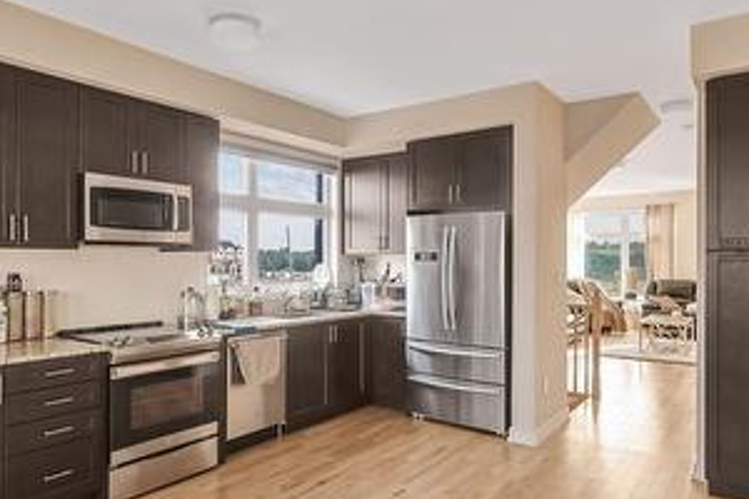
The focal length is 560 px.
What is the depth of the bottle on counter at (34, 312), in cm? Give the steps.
Edges: (34, 289), (34, 340)
Actual span ≈ 29.4 cm
Apparent span = 340 - 289 = 51 px
Depth = focal length × actual span / apparent span = 560 × 29.4 / 51 = 322.8 cm
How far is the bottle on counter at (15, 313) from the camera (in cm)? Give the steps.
Edges: (15, 290), (17, 341)
Actual span ≈ 28.7 cm
Apparent span = √((17 - 15)² + (341 - 290)²) = 51 px
Depth = focal length × actual span / apparent span = 560 × 28.7 / 51 = 315.1 cm
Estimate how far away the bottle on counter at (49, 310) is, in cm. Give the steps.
Edges: (52, 289), (49, 338)
Actual span ≈ 29.3 cm
Apparent span = √((52 - 49)² + (338 - 289)²) = 49 px
Depth = focal length × actual span / apparent span = 560 × 29.3 / 49 = 334.9 cm
